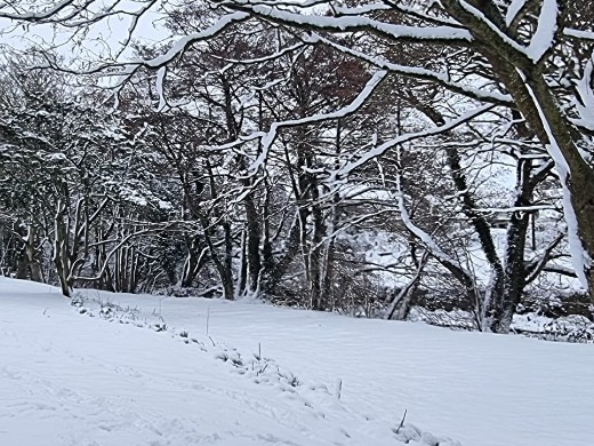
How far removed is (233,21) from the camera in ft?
9.15

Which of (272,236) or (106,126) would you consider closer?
(106,126)

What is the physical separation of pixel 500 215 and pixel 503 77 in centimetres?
1160

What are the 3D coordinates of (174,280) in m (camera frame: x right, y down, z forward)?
(-4.77, 2.21, 23.67)

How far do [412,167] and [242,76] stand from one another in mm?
4417

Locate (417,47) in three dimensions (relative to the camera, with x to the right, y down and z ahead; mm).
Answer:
(1351, -1984, 6904)

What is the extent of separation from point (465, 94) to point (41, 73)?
1506cm

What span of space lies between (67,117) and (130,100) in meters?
2.00

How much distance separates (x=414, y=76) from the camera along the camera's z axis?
101 inches

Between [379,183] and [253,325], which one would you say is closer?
[253,325]

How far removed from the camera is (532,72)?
2062mm

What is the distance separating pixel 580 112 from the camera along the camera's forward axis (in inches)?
114

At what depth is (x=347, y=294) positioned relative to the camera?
18132 millimetres

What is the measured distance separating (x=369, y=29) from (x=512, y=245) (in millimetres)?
10785

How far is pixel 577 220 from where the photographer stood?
2.37m

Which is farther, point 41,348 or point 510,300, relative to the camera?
point 510,300

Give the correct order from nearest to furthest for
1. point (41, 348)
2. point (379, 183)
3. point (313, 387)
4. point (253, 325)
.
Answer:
point (313, 387), point (41, 348), point (253, 325), point (379, 183)

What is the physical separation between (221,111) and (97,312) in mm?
6719

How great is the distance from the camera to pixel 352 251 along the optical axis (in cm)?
1786

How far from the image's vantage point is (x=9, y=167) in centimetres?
1593

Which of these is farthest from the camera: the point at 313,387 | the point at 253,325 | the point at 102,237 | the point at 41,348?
the point at 102,237

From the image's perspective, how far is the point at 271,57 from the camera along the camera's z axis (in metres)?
3.99

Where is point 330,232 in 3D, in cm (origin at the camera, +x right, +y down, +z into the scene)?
(80, 22, 1496)
